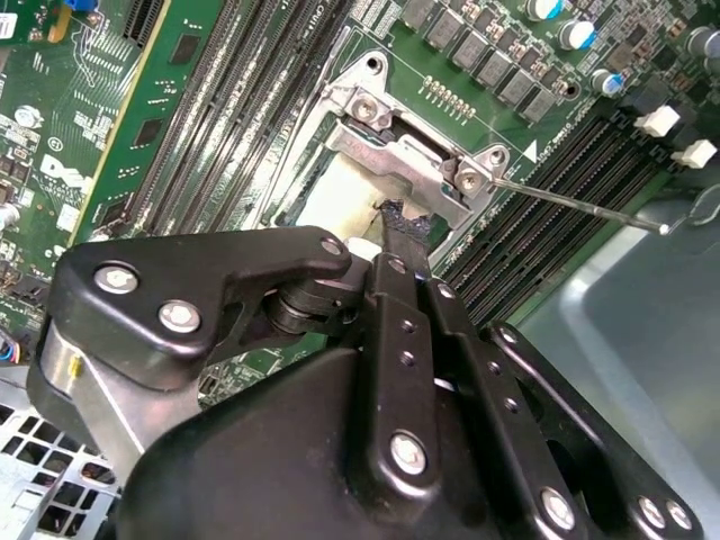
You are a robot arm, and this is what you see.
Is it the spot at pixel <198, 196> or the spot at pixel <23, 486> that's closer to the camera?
The spot at pixel <198, 196>, I think.

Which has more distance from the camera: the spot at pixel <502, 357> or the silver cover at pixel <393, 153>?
The silver cover at pixel <393, 153> sits farther back.

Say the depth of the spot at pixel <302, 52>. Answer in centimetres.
I'd estimate 14.7 centimetres.

